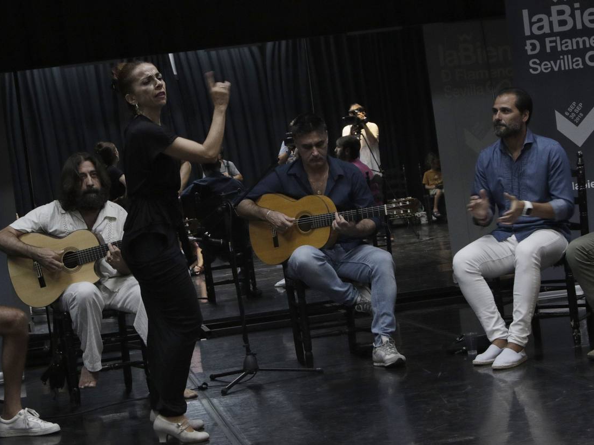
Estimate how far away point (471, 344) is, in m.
4.438
